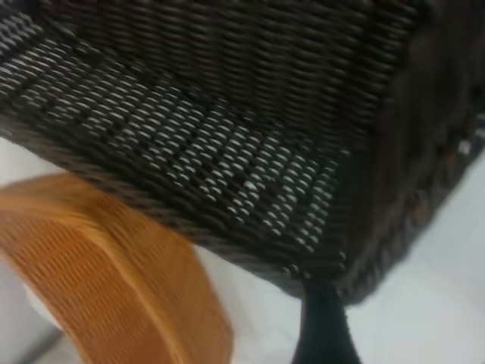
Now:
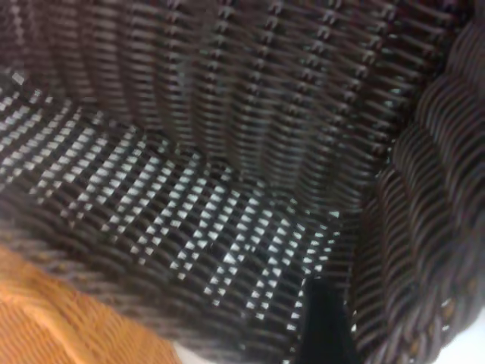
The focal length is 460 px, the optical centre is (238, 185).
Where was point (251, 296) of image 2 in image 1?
[270, 216]
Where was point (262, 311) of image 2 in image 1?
[279, 228]
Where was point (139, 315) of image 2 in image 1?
[177, 225]
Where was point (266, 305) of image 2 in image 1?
[283, 224]
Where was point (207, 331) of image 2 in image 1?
[232, 240]
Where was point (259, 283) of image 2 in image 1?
[278, 207]
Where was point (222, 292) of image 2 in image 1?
[247, 212]
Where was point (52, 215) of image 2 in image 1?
[105, 145]
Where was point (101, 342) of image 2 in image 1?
[146, 264]
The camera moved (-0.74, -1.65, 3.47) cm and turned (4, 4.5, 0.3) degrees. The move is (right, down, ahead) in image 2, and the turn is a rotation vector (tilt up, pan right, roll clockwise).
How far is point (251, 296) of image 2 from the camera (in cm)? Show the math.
In image 1: (270, 216)
Lens distortion: small
Without the rotation = (270, 216) rotated by (-4, -4.5, -0.3) degrees = (234, 248)
Parallax in y = 248 - 296 = -48 px
Pixels from centre = 248 - 185 = 63 px
Depth = (focal length * move down - pixels from centre * move ahead) / parallax = (460 * (-1.65) - 63 * 3.47) / (-48) = (-759 - 218.61) / (-48) = -977.61 / (-48) = 20.4 cm
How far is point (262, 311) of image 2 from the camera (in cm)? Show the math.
In image 1: (279, 228)
Lens distortion: small
Without the rotation = (279, 228) rotated by (-4, -4.5, -0.3) degrees = (243, 260)
Parallax in y = 260 - 311 = -51 px
Pixels from centre = 260 - 185 = 75 px
Depth = (focal length * move down - pixels from centre * move ahead) / parallax = (460 * (-1.65) - 75 * 3.47) / (-51) = (-759 - 260.25) / (-51) = -1019.25 / (-51) = 20.0 cm
